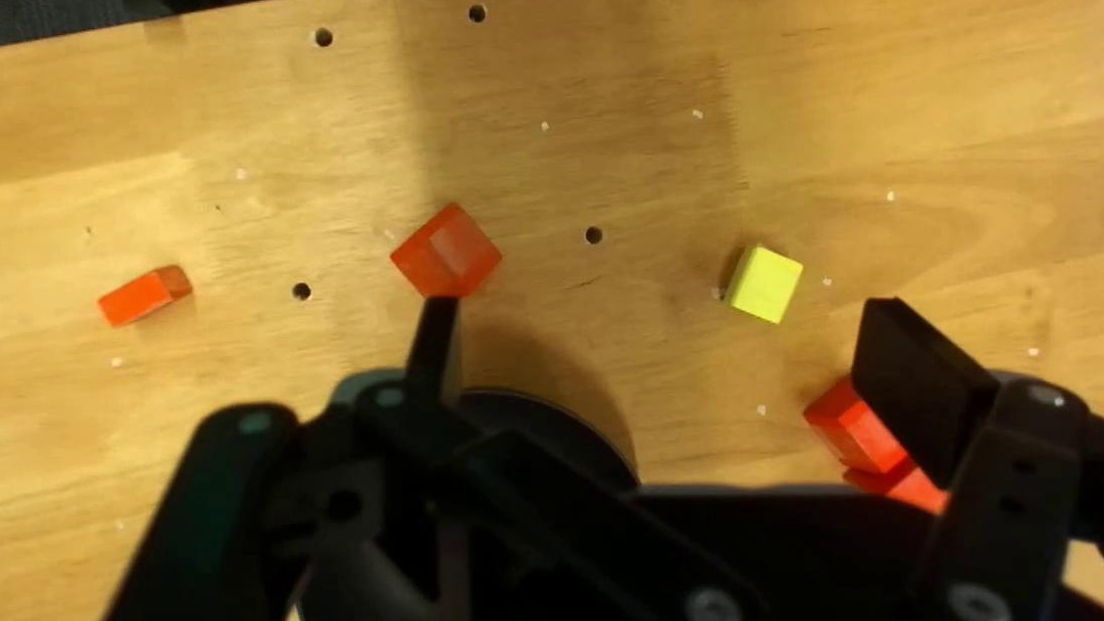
I'm curious how wide the pale yellow-green block at pixel (765, 281) is. Roughly is fine.

0.03 m

